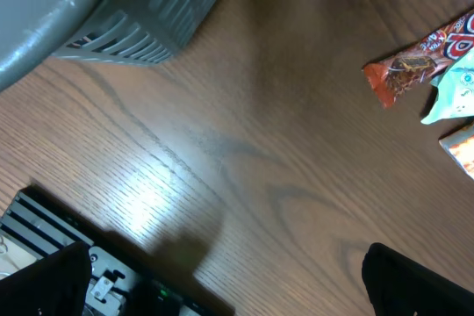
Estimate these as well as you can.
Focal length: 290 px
Query: How far is the teal packet from my fingertips?
Result: about 324 millimetres
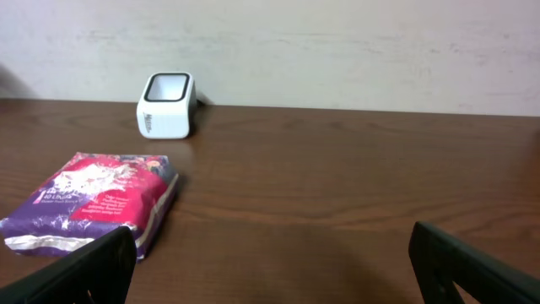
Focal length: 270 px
Query: How far is the wipes packet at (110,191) from my fingertips?
Result: about 237 millimetres
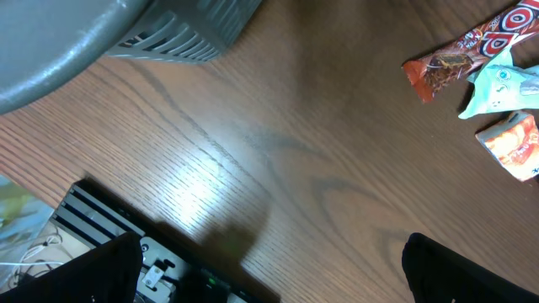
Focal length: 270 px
Query: How far is the teal packet from my fingertips?
Result: about 325 millimetres
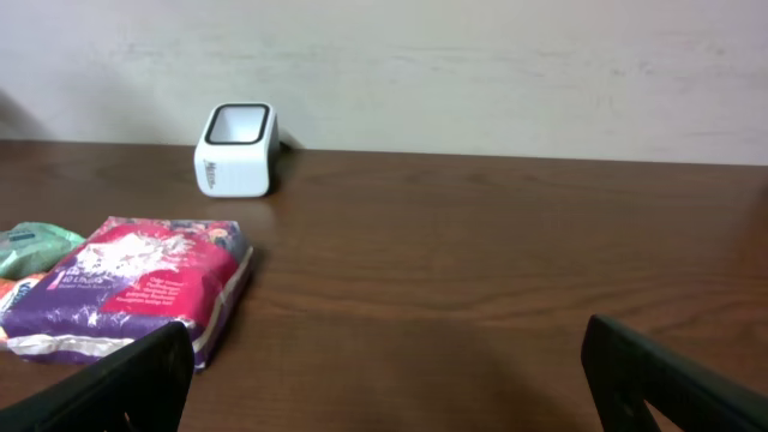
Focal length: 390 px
Query: How far is the teal packet from my fingertips?
Result: about 388 millimetres
